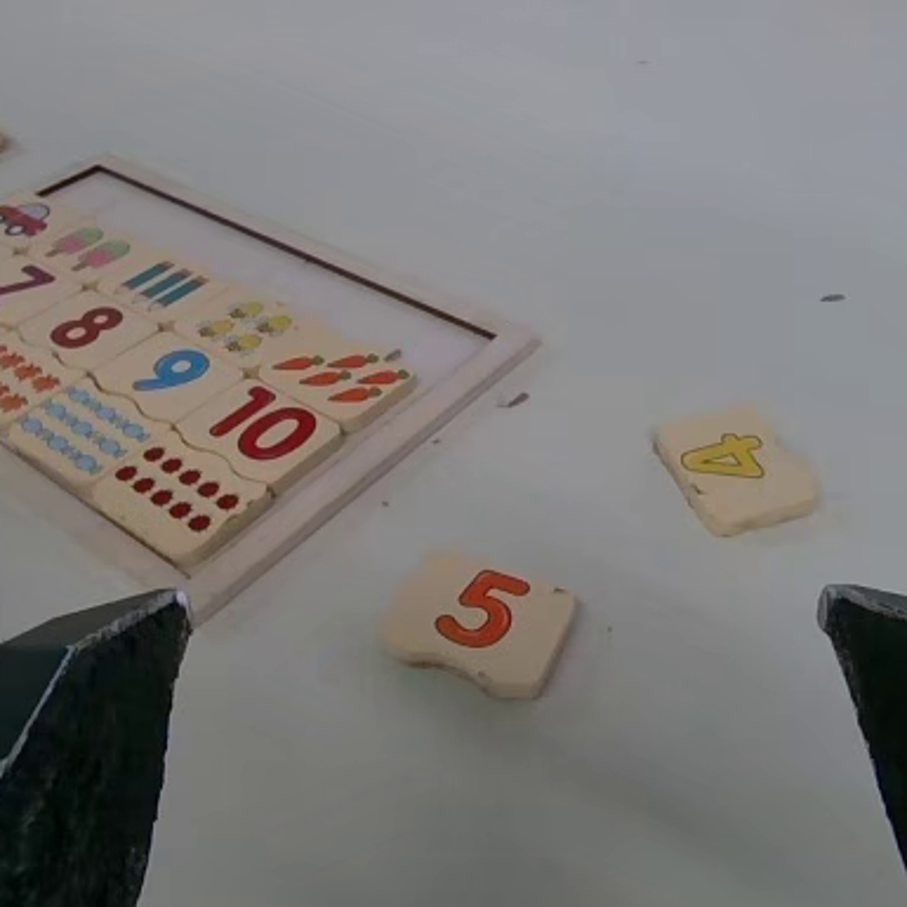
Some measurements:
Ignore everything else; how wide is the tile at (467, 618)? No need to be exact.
4 centimetres
